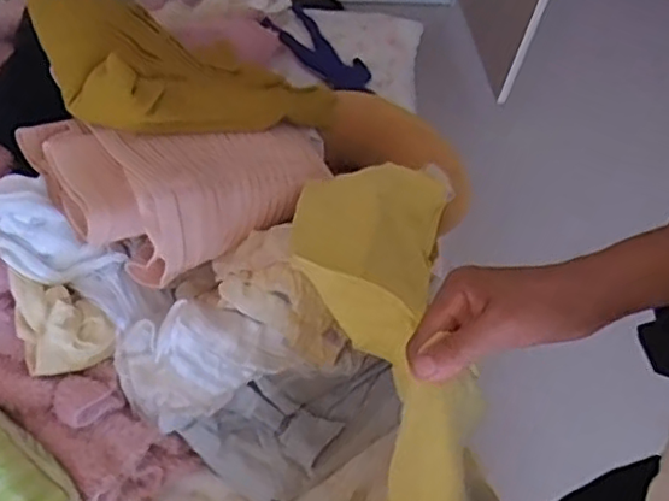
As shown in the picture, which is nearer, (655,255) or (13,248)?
(655,255)

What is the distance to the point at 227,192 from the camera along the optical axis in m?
0.699

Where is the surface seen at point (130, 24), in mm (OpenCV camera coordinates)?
(-214, -238, 767)

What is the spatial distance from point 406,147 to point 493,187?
1332mm

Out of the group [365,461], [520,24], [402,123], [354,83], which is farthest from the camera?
[520,24]

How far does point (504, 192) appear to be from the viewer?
83.66 inches

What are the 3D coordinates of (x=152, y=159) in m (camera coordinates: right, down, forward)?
(-0.173, -0.086, 0.692)

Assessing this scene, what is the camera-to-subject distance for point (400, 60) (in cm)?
101.3

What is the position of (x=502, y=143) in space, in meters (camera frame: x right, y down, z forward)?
(0.452, -0.288, 1.996)

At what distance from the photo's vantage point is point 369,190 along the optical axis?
682mm

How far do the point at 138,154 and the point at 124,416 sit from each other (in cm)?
25.2

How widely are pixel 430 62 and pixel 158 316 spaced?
1.248m

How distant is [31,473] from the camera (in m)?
0.614

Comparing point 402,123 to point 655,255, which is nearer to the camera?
point 655,255

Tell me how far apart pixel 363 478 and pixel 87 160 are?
0.414m

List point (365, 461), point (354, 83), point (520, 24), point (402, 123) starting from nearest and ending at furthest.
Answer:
point (365, 461)
point (402, 123)
point (354, 83)
point (520, 24)

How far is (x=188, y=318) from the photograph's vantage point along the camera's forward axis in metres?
0.680

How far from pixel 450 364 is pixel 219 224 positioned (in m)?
0.347

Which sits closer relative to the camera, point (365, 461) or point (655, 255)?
point (655, 255)

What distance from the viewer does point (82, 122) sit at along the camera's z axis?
2.312 feet

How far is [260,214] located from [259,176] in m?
0.039

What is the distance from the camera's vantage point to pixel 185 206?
2.189 feet

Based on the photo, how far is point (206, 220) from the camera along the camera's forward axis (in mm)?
679
